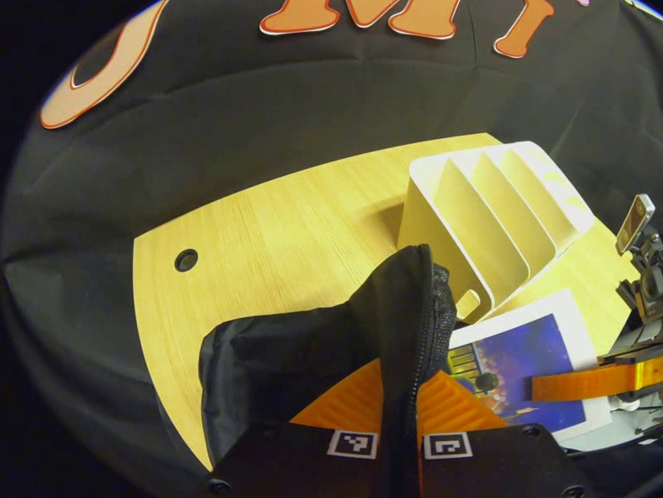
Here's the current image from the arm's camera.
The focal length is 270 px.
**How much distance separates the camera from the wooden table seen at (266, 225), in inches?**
Its depth is about 20.1 inches.

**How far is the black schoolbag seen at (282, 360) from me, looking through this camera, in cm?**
31.7 centimetres from the camera.

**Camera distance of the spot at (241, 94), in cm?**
Estimated at 36.2 centimetres.

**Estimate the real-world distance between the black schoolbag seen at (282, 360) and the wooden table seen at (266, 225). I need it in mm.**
They're about 291 millimetres apart.

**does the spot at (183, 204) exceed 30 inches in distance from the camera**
no

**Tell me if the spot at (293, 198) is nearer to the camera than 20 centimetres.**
no

